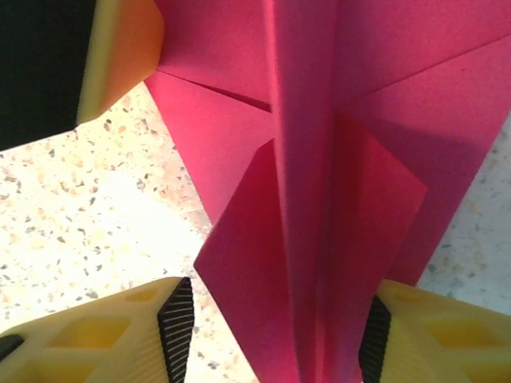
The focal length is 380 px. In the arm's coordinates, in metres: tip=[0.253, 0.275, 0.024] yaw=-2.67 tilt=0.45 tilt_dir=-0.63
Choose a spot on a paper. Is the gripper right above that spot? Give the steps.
Paper: pixel (374, 44)
Spot straight below the gripper: (272, 295)
Error right in the picture ≈ 0.025 m
Error up in the picture ≈ 0.062 m
Picture right, in the arm's axes = (cos(yaw), sin(yaw)) = (cos(-2.67), sin(-2.67)) = (-0.891, -0.454)
Picture up, in the arm's axes = (-sin(yaw), cos(yaw)) = (0.454, -0.891)
Move = error right × picture right + error up × picture up = 0.025 × (-0.891, -0.454) + 0.062 × (0.454, -0.891) = (0.006, -0.067) m
New position = tip + move = (0.253, 0.275) + (0.006, -0.067) = (0.259, 0.208) m
Length of the move = √(0.006² + (-0.067)²) = 0.067 m
Lined up (within 0.02 m)? 0.067 ≥ 0.02, so no
